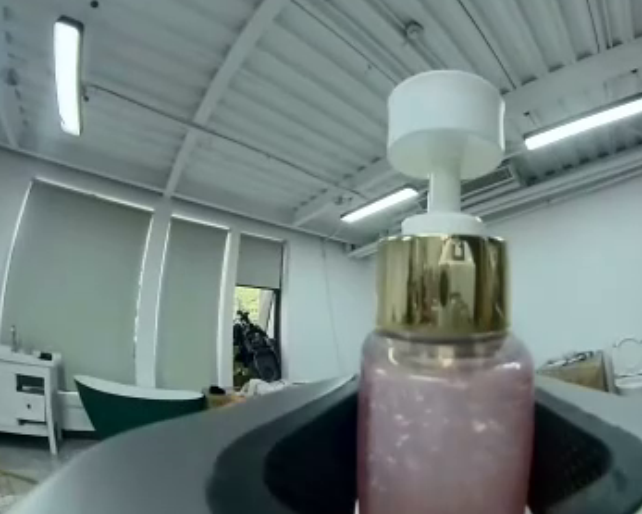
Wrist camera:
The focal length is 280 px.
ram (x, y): Ram not found
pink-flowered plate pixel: Can't see any pink-flowered plate
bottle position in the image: (446, 472)
